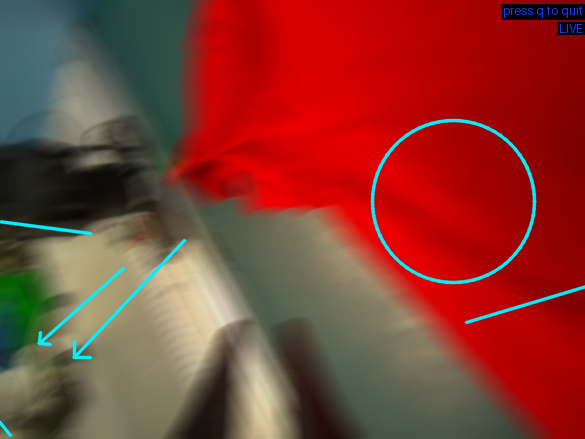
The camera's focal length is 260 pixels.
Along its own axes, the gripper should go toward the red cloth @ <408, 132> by 9.5 centimetres right and 4.5 centimetres up.
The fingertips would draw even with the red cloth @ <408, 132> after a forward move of 9.6 centimetres.
